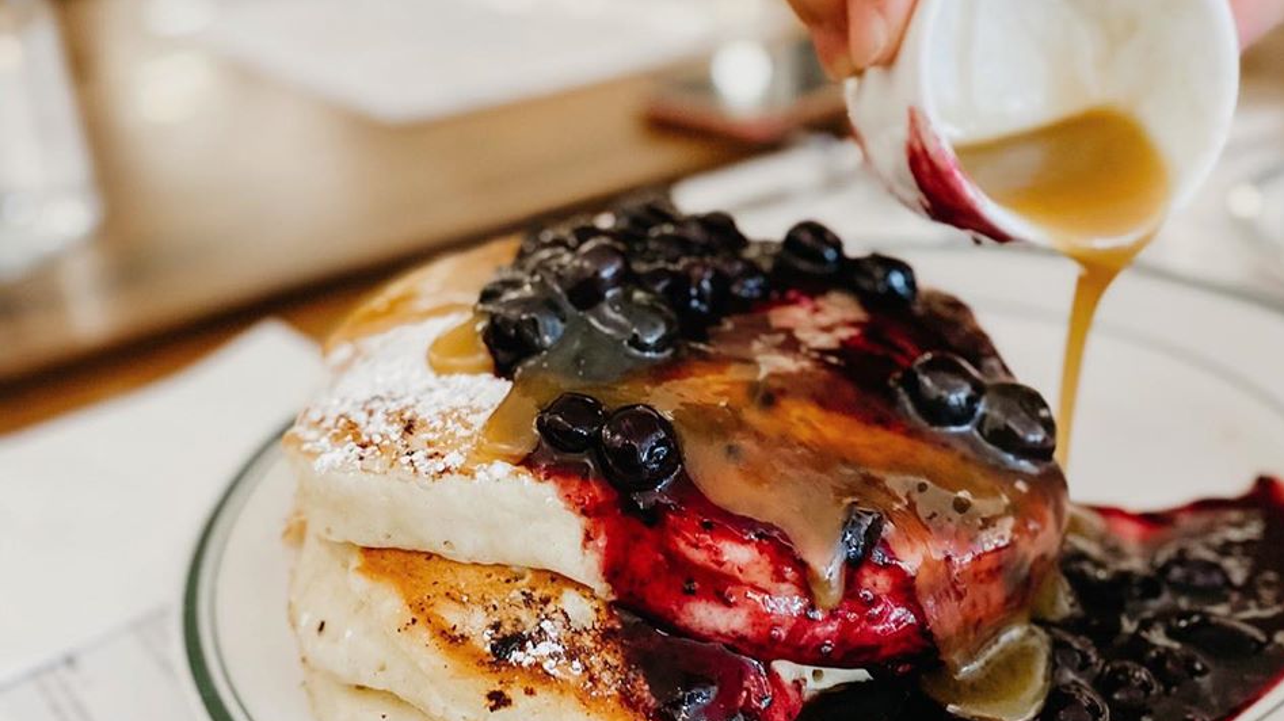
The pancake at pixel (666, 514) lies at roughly 33 centimeters from the camera.
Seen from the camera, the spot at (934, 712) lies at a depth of 34 centimeters.
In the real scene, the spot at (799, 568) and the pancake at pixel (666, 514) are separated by 2 centimeters, point to point.
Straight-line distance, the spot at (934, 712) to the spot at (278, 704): 11 centimeters.
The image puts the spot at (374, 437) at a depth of 34 centimeters.
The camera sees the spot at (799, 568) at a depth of 33 centimeters.
